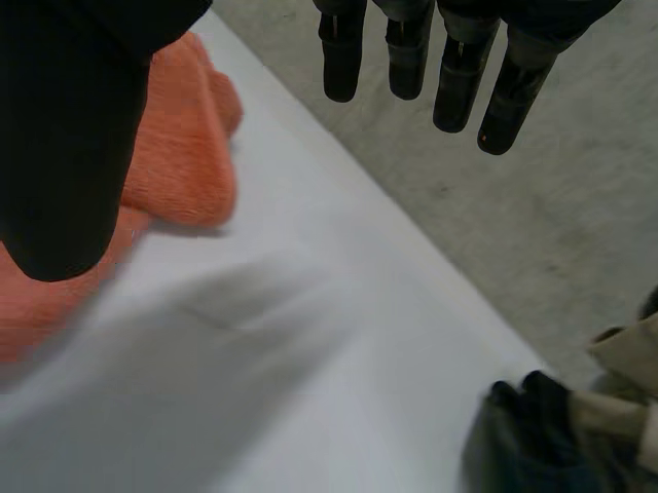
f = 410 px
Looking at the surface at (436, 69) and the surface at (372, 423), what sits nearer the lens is the surface at (372, 423).
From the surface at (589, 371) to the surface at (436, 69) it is fifty-one centimetres.
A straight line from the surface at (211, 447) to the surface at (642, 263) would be sixty-two centimetres long.
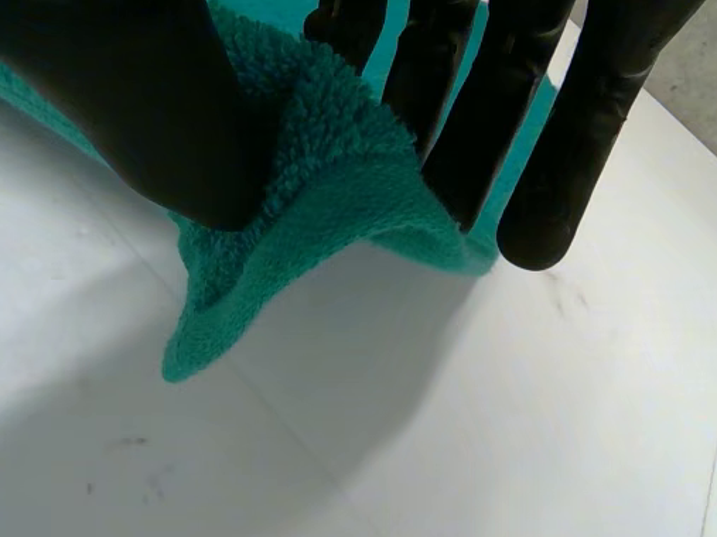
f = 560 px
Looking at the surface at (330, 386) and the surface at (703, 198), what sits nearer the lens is the surface at (330, 386).
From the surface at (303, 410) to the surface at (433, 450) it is five centimetres.
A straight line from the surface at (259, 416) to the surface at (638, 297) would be twenty-two centimetres long.
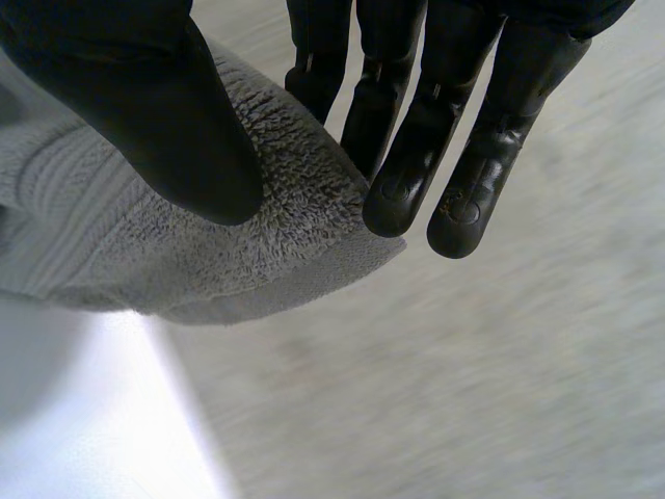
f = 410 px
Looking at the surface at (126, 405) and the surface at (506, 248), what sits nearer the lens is the surface at (126, 405).
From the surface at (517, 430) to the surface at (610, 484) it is fourteen centimetres.
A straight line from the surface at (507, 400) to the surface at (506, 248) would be twenty centimetres long.
